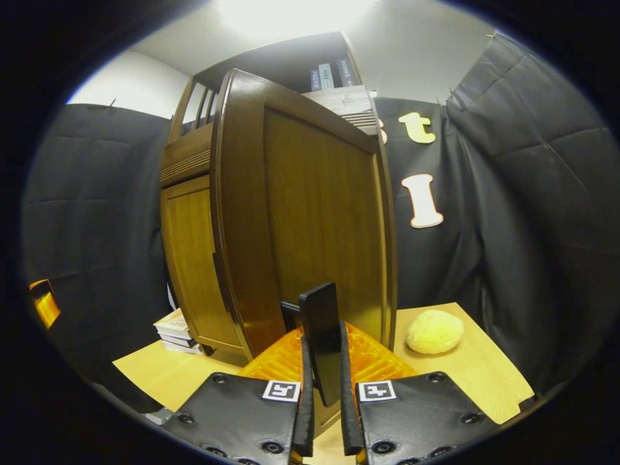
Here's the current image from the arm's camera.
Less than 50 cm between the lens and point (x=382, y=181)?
yes
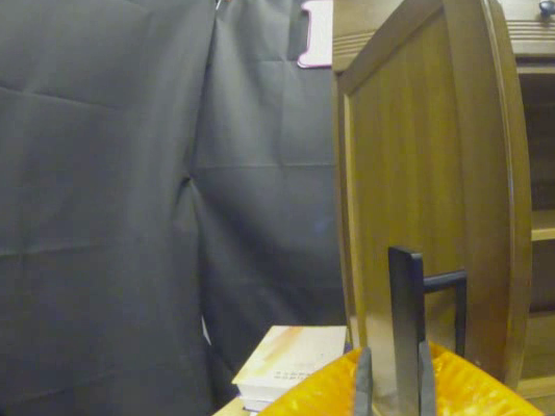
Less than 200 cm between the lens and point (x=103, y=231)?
yes
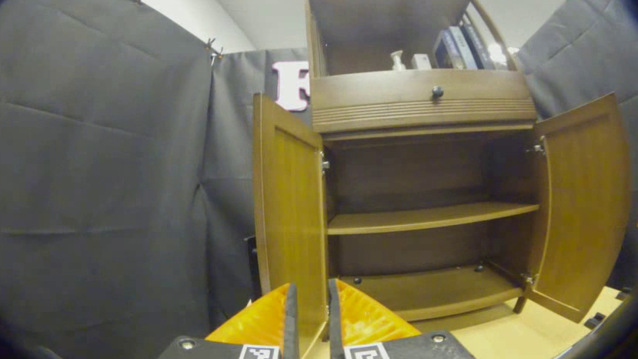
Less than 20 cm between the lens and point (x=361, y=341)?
yes
